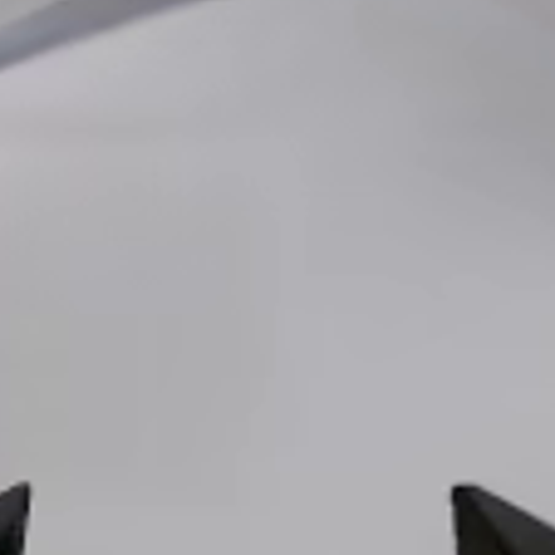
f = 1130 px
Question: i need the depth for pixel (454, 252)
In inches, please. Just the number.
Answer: 9.5

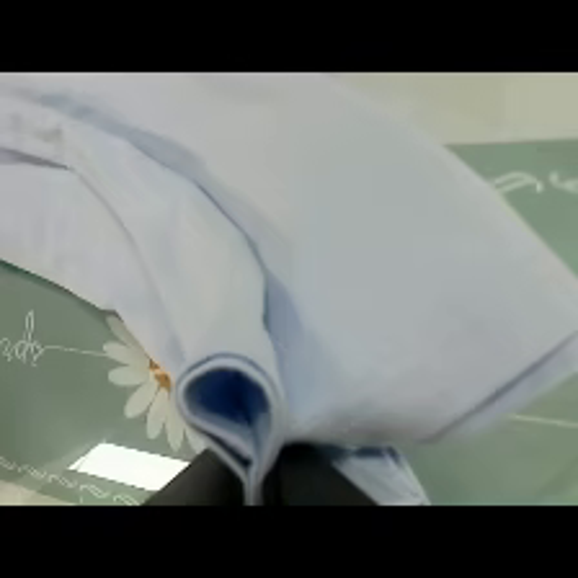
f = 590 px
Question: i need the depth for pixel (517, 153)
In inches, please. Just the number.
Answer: 10.6

